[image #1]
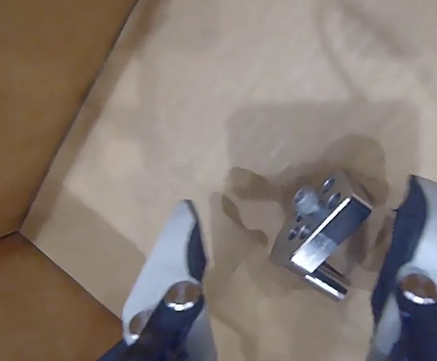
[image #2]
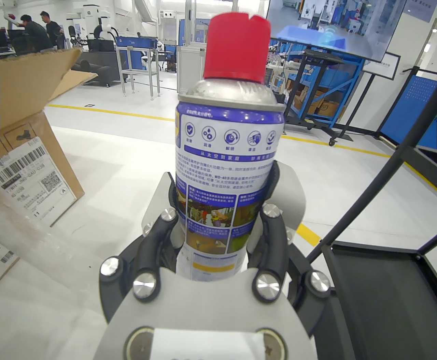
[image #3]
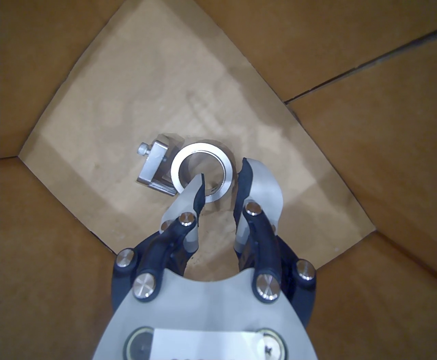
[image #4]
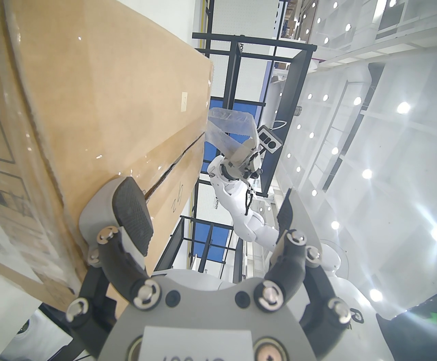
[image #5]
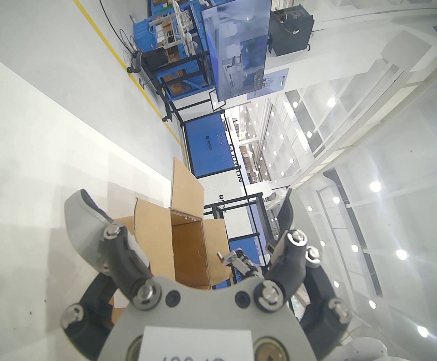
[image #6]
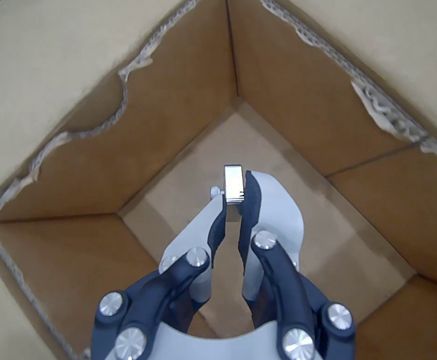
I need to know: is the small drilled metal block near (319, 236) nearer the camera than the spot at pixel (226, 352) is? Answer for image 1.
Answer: yes
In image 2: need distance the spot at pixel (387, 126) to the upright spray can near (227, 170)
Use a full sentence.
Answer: As the crow flies, the spot at pixel (387, 126) to the upright spray can near (227, 170) is 3635 mm.
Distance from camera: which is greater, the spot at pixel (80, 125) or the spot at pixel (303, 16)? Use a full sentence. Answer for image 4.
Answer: Of the spot at pixel (80, 125) and the spot at pixel (303, 16), the one with the larger depth is the spot at pixel (303, 16).
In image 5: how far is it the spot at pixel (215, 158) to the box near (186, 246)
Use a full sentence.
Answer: The vector from the spot at pixel (215, 158) to the box near (186, 246) has a length of 3143 mm.
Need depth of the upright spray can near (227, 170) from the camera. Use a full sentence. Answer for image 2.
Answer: In camera coordinates, the upright spray can near (227, 170) has a depth of 79 mm.
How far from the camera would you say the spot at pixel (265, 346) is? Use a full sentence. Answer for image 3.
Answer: Relative to the camera, the spot at pixel (265, 346) sits at a depth of 45 mm.
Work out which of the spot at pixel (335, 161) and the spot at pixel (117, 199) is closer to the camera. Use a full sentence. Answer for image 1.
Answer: Between the spot at pixel (335, 161) and the spot at pixel (117, 199), the one closer to the camera is the spot at pixel (335, 161).
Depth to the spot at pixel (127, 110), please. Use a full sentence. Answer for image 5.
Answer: The spot at pixel (127, 110) lies at roughly 1771 mm from the camera.
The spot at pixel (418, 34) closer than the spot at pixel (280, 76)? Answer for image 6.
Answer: yes
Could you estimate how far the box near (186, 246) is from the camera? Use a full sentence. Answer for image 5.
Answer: From where the picture was taken, the box near (186, 246) is about 594 mm away.
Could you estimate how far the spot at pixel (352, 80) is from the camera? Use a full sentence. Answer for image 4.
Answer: The estimated depth of the spot at pixel (352, 80) from the camera is 3910 mm.
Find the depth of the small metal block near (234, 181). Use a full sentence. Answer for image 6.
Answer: The distance from the camera to the small metal block near (234, 181) is 123 mm.
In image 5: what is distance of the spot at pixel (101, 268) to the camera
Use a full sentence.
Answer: Measured from the camera, the spot at pixel (101, 268) is 80 mm away.
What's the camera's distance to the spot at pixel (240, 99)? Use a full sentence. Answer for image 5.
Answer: The camera sees the spot at pixel (240, 99) at a depth of 3541 mm.
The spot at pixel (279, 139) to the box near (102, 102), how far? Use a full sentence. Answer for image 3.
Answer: The distance separating the spot at pixel (279, 139) and the box near (102, 102) is roughly 149 mm.
